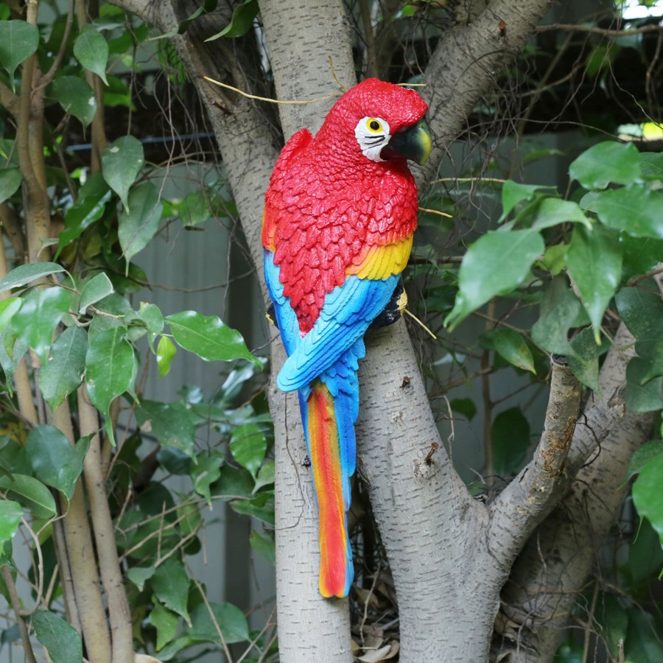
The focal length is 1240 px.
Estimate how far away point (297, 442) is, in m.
0.856
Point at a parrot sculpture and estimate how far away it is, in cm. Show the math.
Pixel: (339, 277)
Edge pixels: (321, 590), (362, 82)
Size in pixels = √((362 − 321)² + (590 − 82)²) = 510 px
True size ≈ 32.4 cm
Distance = focal length × true size ÷ size in pixels = 1240 × 32.4 ÷ 510 = 78.8 cm
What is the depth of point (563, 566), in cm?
90.1
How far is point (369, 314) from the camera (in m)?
0.787
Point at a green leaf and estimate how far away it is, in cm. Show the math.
Pixel: (109, 370)
Edge pixels: (113, 327), (113, 443)
Size in pixels = 443 − 327 = 116 px
True size ≈ 7.0 cm
Distance = focal length × true size ÷ size in pixels = 1240 × 7.0 ÷ 116 = 74.8 cm
